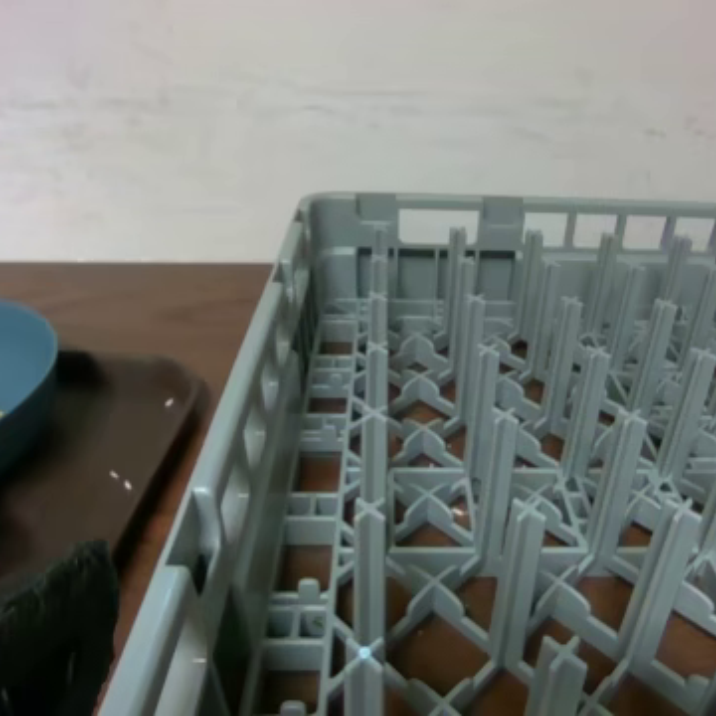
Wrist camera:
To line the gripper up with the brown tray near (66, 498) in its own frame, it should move 185 mm left and 135 mm down.
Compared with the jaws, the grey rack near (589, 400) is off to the right.
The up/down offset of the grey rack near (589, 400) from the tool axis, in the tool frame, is 80 mm down.
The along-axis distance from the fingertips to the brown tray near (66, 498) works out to 199 mm.
